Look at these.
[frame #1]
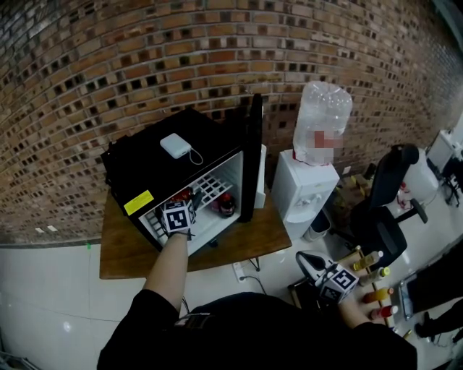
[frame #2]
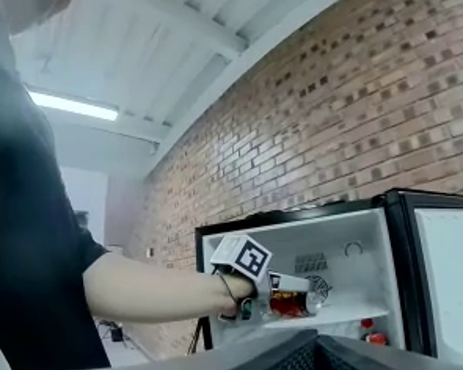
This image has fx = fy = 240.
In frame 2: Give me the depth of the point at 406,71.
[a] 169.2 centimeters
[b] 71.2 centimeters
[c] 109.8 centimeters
[b] 71.2 centimeters
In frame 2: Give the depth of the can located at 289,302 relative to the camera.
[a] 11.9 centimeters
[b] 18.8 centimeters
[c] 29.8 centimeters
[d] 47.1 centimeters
[d] 47.1 centimeters
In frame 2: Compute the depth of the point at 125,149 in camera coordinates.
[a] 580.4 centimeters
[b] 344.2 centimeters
[b] 344.2 centimeters
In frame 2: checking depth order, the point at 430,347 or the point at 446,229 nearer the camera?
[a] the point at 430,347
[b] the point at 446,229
[a] the point at 430,347
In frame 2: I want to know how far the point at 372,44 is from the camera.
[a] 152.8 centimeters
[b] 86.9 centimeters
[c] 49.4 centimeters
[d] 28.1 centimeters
[b] 86.9 centimeters
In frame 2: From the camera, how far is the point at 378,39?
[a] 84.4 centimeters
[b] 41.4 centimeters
[a] 84.4 centimeters
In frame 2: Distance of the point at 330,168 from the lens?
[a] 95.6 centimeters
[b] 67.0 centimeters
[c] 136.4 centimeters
[a] 95.6 centimeters
